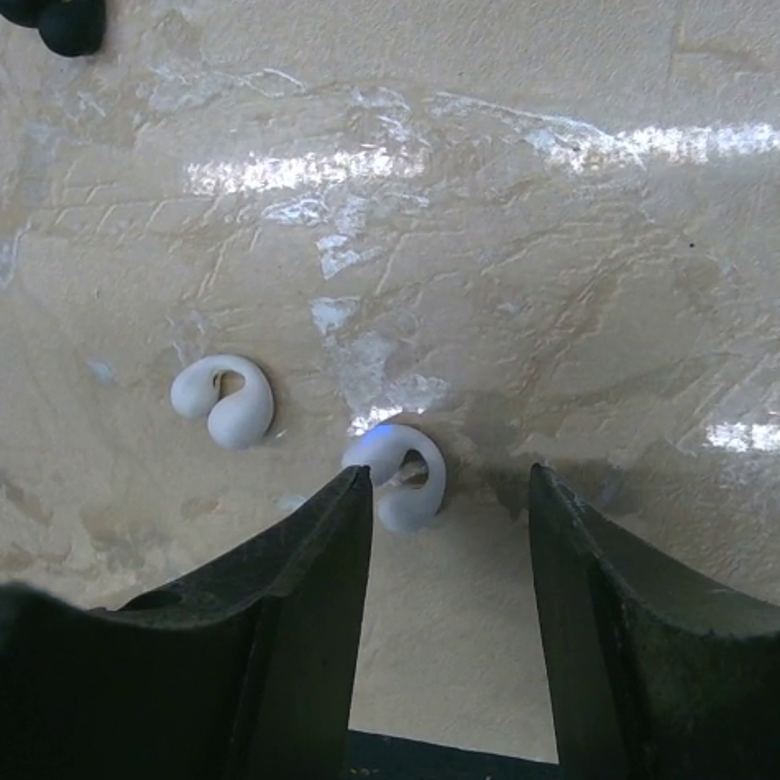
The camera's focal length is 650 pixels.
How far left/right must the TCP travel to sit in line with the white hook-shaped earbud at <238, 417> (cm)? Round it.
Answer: 5 centimeters to the left
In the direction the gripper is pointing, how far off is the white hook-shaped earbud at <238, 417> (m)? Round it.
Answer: ~0.02 meters
